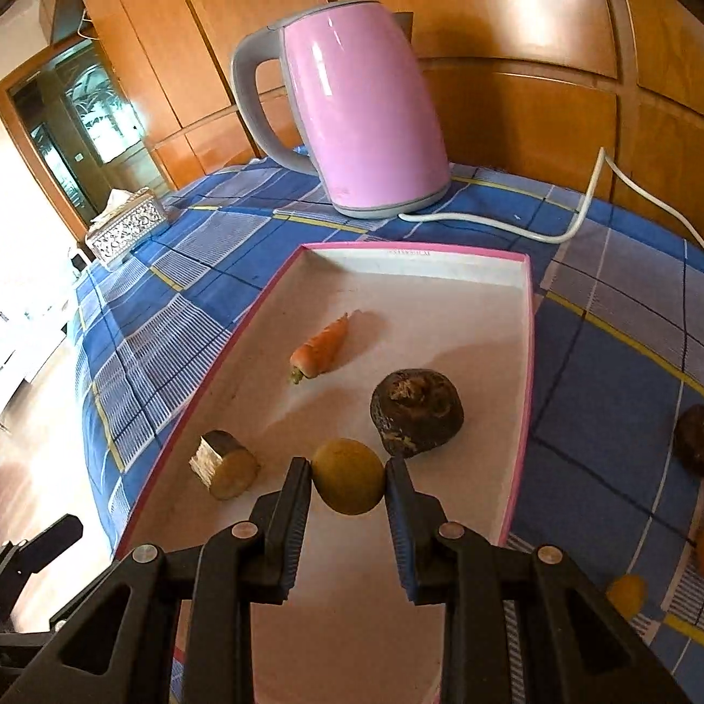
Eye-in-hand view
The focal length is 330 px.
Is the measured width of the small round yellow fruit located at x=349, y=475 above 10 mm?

yep

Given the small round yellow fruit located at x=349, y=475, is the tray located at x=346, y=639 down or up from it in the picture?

down

